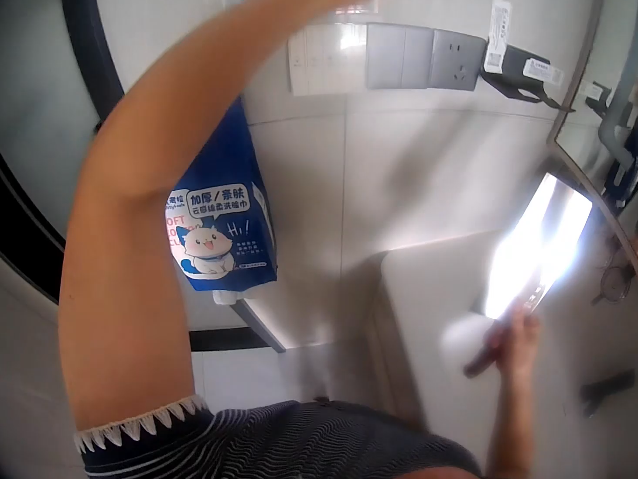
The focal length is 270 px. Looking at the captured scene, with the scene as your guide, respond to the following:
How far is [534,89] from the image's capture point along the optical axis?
279 mm

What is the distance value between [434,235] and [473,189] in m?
0.139

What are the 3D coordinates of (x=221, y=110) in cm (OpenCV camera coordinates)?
(-7.2, -9.2, 16.9)

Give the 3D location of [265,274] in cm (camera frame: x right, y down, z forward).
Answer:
(-8.5, 5.5, 41.7)

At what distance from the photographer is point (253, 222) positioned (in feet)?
1.128

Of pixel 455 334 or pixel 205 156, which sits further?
pixel 455 334

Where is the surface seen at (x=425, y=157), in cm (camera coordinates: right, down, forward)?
(17.6, -13.5, 40.5)

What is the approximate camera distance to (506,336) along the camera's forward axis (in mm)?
272

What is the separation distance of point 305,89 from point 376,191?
0.771 feet

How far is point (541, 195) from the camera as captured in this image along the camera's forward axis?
1.356ft

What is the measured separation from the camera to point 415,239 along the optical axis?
57.2 centimetres

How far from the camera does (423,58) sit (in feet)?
0.828

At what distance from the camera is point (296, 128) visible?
340mm

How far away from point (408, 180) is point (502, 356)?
1.067 feet

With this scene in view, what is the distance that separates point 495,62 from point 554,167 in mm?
407

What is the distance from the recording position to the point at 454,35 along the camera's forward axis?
0.753 feet

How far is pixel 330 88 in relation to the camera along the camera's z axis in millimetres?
279

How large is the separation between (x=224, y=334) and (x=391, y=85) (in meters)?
1.340

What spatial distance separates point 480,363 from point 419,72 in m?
0.397
